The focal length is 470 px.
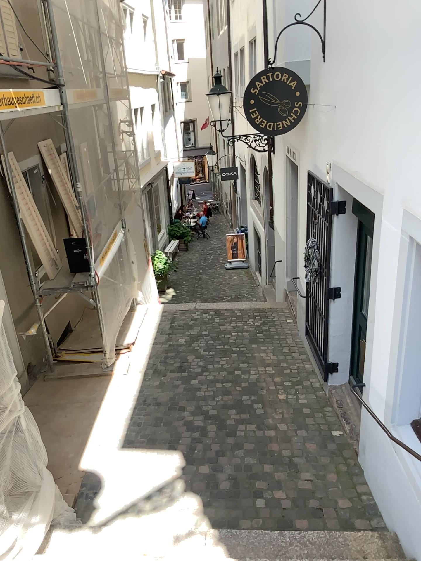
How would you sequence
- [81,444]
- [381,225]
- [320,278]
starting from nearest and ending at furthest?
[381,225]
[81,444]
[320,278]

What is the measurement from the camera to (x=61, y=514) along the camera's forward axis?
3334 mm

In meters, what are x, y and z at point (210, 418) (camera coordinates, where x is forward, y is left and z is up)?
(4.67, 0.01, -1.40)

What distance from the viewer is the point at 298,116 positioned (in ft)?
14.6

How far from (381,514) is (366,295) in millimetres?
1918

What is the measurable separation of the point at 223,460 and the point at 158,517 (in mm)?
862

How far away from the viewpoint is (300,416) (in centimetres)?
463

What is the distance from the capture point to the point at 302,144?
16.4 feet

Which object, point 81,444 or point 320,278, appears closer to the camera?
point 81,444

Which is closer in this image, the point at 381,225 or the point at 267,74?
the point at 381,225

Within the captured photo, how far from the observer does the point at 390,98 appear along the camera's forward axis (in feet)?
8.50

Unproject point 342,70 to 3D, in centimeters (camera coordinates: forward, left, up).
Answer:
(351, -98, 157)

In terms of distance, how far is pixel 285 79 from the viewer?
170 inches

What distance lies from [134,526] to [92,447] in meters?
1.24

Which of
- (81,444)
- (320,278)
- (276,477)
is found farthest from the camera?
(320,278)

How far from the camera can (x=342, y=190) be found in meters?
4.25

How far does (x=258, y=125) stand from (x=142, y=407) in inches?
123

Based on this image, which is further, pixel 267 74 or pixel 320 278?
pixel 320 278

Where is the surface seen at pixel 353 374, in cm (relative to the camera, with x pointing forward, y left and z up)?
(477, -145, -98)

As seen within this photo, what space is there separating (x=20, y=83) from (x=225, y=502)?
3605mm

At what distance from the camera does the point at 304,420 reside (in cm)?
455

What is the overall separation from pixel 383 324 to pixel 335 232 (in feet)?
5.33

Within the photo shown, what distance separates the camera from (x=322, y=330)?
497 cm
